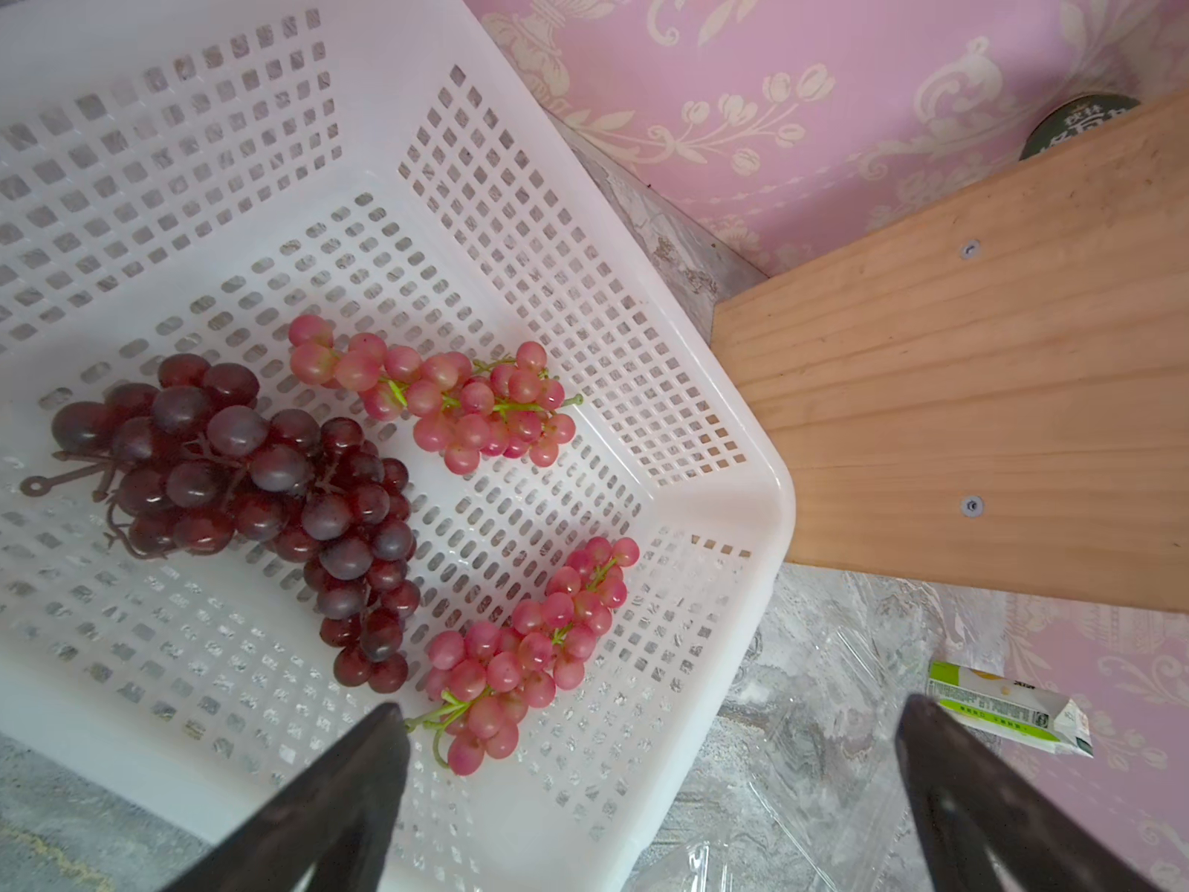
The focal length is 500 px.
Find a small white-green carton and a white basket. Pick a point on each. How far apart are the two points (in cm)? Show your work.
Small white-green carton: at (1025, 713), depth ≈ 50.4 cm
White basket: at (217, 165), depth ≈ 21.3 cm
Gap in the image plane ≈ 67.1 cm
Depth gap = 50.4 - 21.3 = 29.1 cm
Total distance = √(gap in the image plane² + depth gap²) = √(67.1² + 29.1²) = 73.1 cm
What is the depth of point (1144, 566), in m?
0.19
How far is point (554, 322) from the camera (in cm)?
31.1
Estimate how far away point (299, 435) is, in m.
0.21
